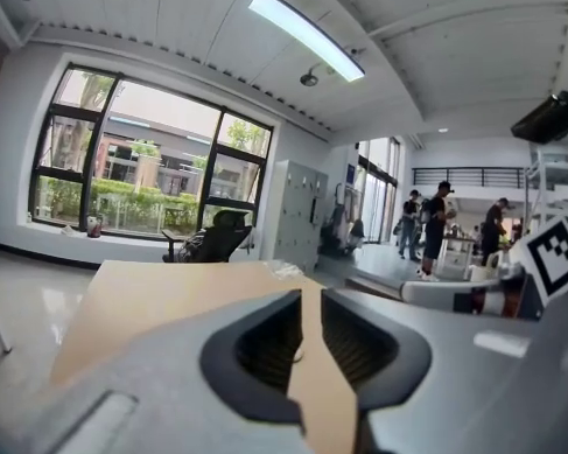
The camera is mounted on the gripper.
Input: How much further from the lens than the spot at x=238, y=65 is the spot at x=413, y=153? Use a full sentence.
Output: The camera's distance to the spot at x=413, y=153 is greater than its distance to the spot at x=238, y=65 by 2.08 m.
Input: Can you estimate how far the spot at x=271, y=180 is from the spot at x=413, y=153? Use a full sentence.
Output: distance from the spot at x=413, y=153 to the spot at x=271, y=180 is roughly 4.05 m
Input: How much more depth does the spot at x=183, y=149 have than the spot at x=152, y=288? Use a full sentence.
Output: The distance from the camera to the spot at x=183, y=149 exceeds that to the spot at x=152, y=288 by 1.56 m.
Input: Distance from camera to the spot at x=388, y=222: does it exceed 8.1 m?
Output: No
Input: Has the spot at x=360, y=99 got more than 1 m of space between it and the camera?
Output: Yes
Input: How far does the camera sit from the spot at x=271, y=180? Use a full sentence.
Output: From the look of it, the spot at x=271, y=180 is 2.62 m from the camera.
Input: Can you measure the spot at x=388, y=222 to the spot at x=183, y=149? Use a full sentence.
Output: From the spot at x=388, y=222 to the spot at x=183, y=149 it is 5.00 m.
